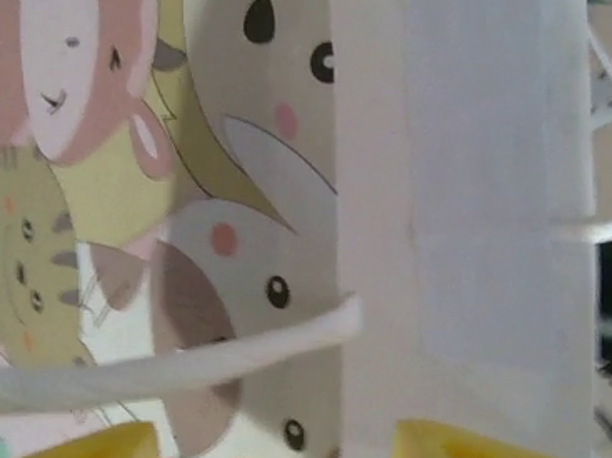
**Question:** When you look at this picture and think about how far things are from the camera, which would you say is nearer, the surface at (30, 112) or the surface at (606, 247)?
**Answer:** surface at (30, 112)

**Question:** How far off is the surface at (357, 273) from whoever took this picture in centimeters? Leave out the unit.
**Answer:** 9.3

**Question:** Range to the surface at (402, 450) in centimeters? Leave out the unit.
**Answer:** 8.8

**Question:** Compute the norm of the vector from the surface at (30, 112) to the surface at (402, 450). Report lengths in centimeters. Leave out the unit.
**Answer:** 9.5

